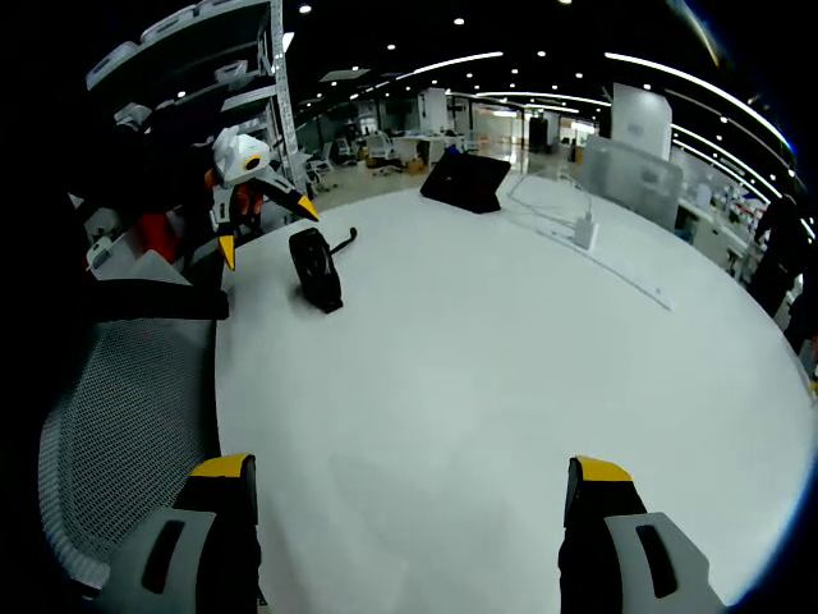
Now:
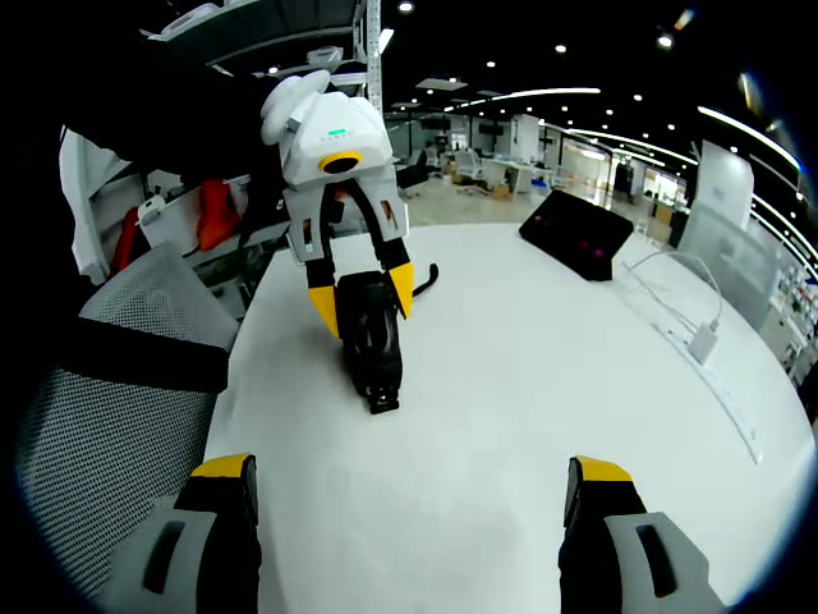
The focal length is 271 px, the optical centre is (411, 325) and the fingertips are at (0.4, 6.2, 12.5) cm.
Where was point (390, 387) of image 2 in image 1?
[334, 294]
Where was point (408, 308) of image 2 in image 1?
[334, 257]
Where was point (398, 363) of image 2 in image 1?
[336, 279]
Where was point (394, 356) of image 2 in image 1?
[332, 274]
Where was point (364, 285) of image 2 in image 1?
[306, 234]
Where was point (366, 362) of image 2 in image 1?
[315, 282]
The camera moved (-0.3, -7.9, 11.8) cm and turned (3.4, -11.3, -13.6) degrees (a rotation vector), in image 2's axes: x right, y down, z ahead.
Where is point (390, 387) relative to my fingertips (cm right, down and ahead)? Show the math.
Same point in image 1: (334, 294)
Lens distortion: small
Without the rotation = (334, 294) rotated by (-3.4, 11.3, 13.6) degrees = (396, 300)
Shift in y = 300 - 387 = -87 px
Pixels from centre = 300 - 325 = -25 px
Depth = (focal length * move down - pixels from centre * move ahead) / shift = (271 * (-7.9) - (-25) * 11.8) / (-87) = (-2140.9 - (-295)) / (-87) = -1845.9 / (-87) = 21.2 cm
Right of the camera = (x - centre x) * depth / focal length = (390 - 411) * 21.2 / 271 = -1.6 cm
Down from the camera = (y - centre y) * depth / focal length = (387 - 325) * 21.2 / 271 = 4.9 cm
Offset = (right, down, depth) - fingertips = (-1.6, 4.9, 21.2) - (0.4, 6.2, 12.5) = (-2.0, -1.3, 8.7) cm
Between the fingers? no
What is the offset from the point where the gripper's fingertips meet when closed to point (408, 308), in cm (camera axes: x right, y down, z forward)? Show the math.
Same point in image 1: (334, 257)
Lens distortion: too large to triangulate
Depth by eye ≈ 22.7 cm
Right of the camera = (x - centre x) * depth / focal length = (408 - 411) * 22.7 / 271 = -0.3 cm
Down from the camera = (y - centre y) * depth / focal length = (308 - 325) * 22.7 / 271 = -1.4 cm
Offset = (right, down, depth) - fingertips = (-0.3, -1.4, 22.7) - (0.4, 6.2, 12.5) = (-0.7, -7.6, 10.2) cm
Between the fingers? no
